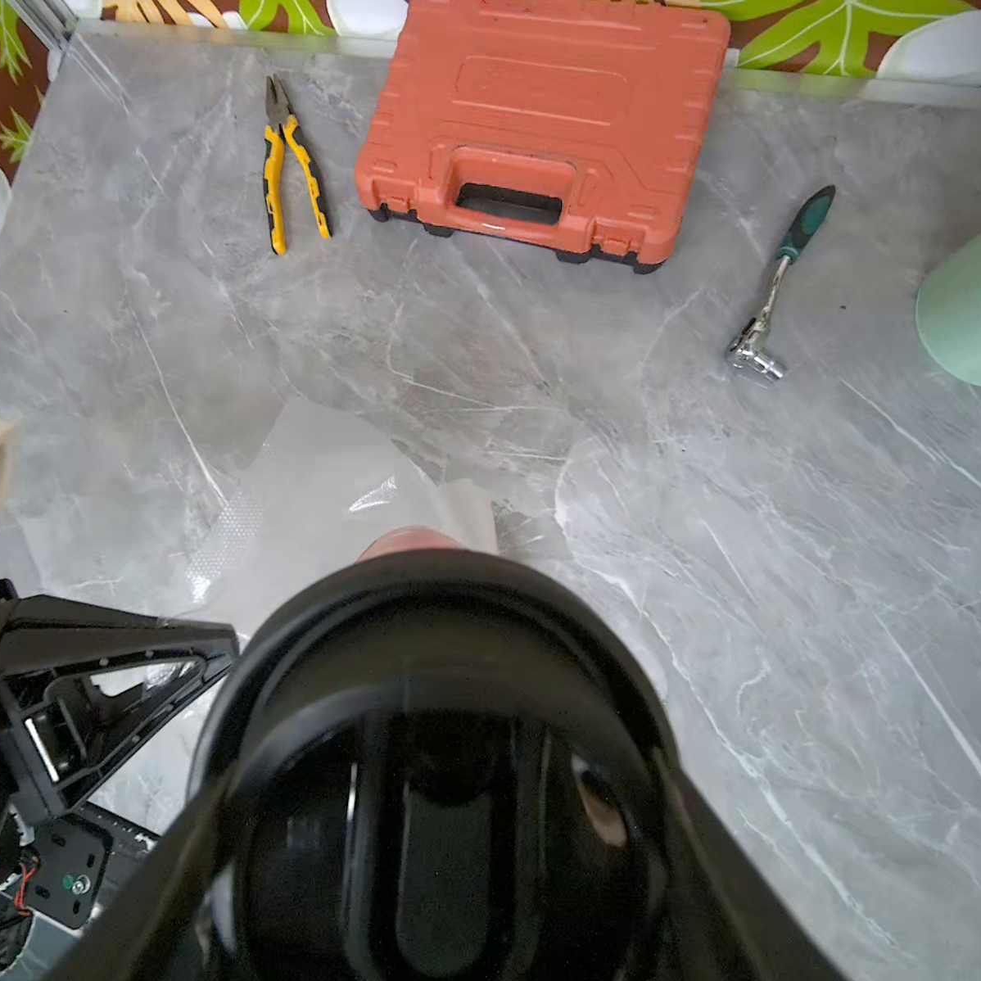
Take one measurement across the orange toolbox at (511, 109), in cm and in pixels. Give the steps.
Physical span ≈ 26.0 cm
Edges: (386, 84), (699, 148)
Apparent span = √((699 − 386)² + (148 − 84)²) = 319 px
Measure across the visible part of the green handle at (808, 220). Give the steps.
Physical span ≈ 6.2 cm
Edges: (787, 256), (829, 185)
Apparent span = √((829 − 787)² + (256 − 185)²) = 82 px
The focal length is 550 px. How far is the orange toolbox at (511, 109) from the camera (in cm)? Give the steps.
Depth = focal length × physical span / apparent span = 550 × 26.0 / 319 = 44.8 cm
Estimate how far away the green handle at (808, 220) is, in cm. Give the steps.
Depth = focal length × physical span / apparent span = 550 × 6.2 / 82 = 41.6 cm
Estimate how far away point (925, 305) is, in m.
0.408
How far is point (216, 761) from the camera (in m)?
0.094
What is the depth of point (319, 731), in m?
0.081
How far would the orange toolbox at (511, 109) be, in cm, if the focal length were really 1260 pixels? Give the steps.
Depth = focal length × physical span / apparent span = 1260 × 26.0 / 319 = 102.7 cm
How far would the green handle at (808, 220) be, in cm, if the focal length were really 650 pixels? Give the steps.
Depth = focal length × physical span / apparent span = 650 × 6.2 / 82 = 49.1 cm
